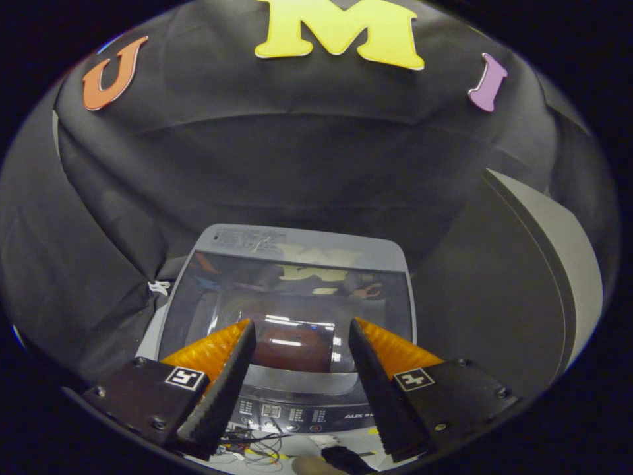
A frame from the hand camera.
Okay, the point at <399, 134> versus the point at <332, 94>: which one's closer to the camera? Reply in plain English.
Looks like the point at <332, 94>.
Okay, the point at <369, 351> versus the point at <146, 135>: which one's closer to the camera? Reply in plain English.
Looks like the point at <369, 351>.
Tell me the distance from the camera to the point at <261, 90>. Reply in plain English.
Approximately 0.322 m.
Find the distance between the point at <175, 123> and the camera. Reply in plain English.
Roughly 0.353 m.
